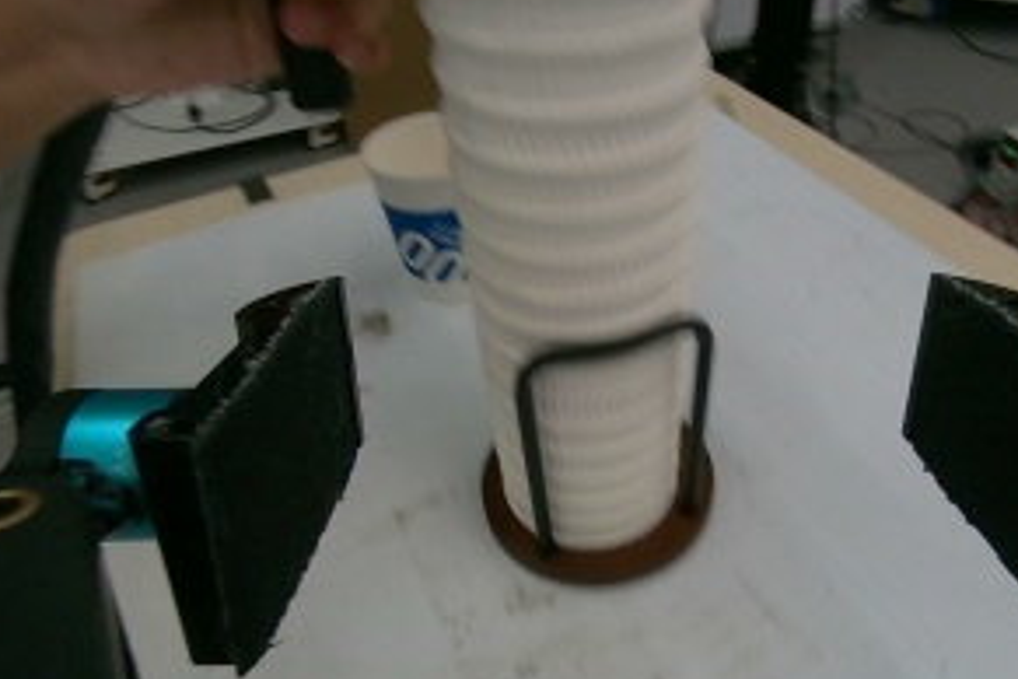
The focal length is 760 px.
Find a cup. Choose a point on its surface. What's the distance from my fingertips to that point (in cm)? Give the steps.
Where the fingertips would meet: at (633, 407), depth: about 11.2 cm
Cup: at (407, 148), depth: about 43.1 cm
Forward = object depth - fingertip depth = 43.1 - 11.2 = 31.9 cm
Right of the fingertips: about -10.3 cm
Down from the fingertips: about -12.8 cm
Straight-line distance = sqrt(forward^2 + right^2 + down^2) = sqrt(31.9^2 + (-10.3)^2 + (-12.8)^2) = 35.9 cm
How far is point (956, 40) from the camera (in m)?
2.540
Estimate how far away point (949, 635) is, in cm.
29.8
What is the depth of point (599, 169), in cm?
20.7
